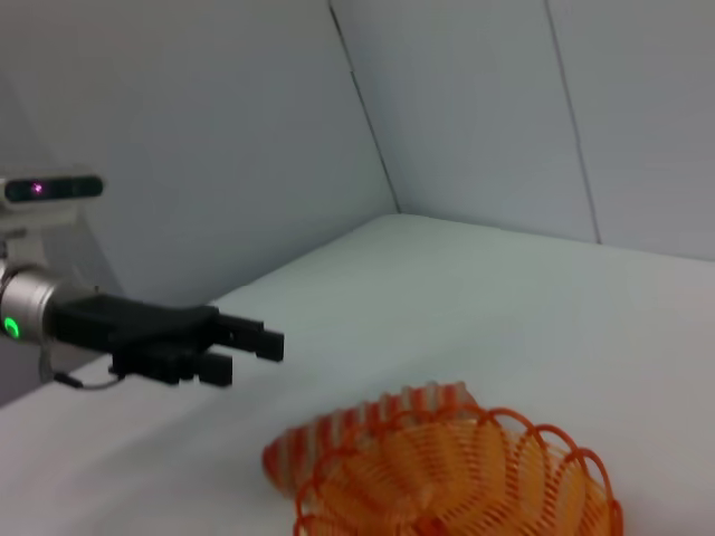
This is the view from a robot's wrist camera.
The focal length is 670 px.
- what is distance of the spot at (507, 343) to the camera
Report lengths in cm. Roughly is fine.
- 54 centimeters.
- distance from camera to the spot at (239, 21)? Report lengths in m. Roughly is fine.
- 0.86 meters.
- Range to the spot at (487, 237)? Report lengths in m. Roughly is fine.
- 0.78 meters.
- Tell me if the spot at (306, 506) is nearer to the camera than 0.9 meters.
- Yes.
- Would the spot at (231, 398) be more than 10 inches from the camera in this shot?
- Yes.
